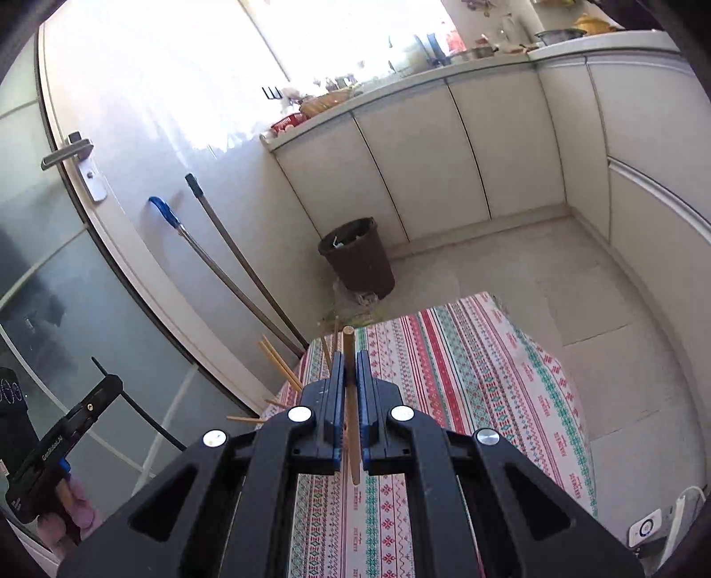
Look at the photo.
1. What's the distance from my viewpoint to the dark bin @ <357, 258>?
roughly 1043 millimeters
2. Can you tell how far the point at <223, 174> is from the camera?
roughly 820 millimeters
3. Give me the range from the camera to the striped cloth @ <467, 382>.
roughly 411 millimeters
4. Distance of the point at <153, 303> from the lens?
roughly 425 millimeters
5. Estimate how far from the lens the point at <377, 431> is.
roughly 71 millimeters
